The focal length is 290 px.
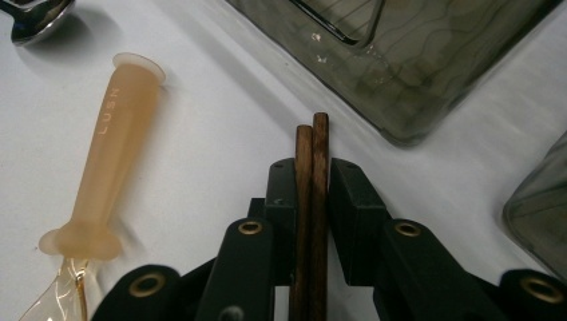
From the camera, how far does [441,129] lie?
0.407 ft

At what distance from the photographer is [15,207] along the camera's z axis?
0.366 feet

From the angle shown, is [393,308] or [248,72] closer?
[393,308]

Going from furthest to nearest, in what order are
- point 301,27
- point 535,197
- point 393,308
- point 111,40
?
point 111,40 → point 301,27 → point 535,197 → point 393,308

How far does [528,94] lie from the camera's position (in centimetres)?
13.1

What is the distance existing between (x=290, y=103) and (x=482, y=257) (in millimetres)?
94

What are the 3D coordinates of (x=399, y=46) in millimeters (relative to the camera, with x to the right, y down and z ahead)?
(35, -34, 87)

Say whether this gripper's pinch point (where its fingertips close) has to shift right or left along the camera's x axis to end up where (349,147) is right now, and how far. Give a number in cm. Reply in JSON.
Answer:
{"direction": "right", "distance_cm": 1.9}

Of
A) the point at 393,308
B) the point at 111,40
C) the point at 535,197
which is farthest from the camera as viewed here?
the point at 111,40

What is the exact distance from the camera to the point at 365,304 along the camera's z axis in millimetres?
97

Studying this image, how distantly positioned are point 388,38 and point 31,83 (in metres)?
0.157

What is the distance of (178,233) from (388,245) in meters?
0.076

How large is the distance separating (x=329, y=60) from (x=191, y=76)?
0.210ft

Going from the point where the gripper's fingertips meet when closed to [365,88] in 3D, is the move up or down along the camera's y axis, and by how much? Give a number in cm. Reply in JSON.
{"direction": "up", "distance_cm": 3.4}

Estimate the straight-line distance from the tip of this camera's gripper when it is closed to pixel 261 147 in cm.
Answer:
2.3

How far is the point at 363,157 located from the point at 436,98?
3.7cm

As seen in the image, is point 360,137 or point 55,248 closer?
point 55,248

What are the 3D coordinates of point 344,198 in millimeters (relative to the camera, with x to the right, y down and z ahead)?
(16, 10, 78)

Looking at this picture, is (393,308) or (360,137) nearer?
(393,308)

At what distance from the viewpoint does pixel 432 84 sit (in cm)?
8.8

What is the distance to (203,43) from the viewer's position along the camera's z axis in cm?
14.4

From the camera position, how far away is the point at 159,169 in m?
0.118

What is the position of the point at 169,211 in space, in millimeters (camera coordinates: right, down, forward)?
(-43, 20, 111)

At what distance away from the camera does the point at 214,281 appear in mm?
51

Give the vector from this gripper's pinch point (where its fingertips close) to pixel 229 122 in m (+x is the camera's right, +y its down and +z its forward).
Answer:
(-0.032, -0.023, 0.013)

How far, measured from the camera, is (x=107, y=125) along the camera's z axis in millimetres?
109
